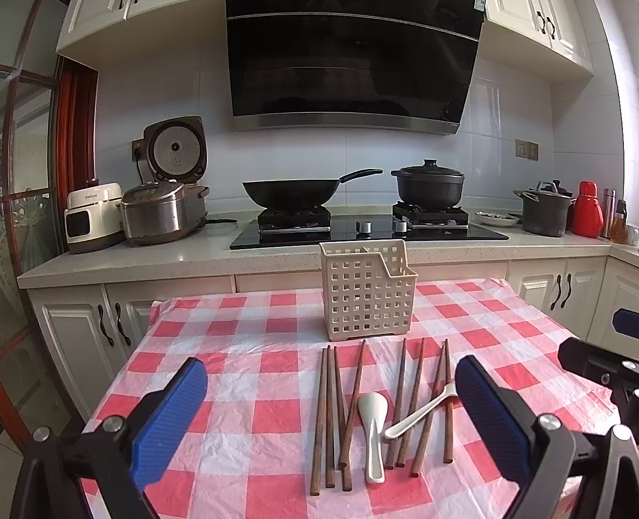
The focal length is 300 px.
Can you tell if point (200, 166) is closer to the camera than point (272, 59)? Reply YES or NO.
NO.

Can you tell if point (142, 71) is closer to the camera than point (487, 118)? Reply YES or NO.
YES.

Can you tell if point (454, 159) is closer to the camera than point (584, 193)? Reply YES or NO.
NO.

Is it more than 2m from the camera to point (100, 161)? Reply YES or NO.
NO.

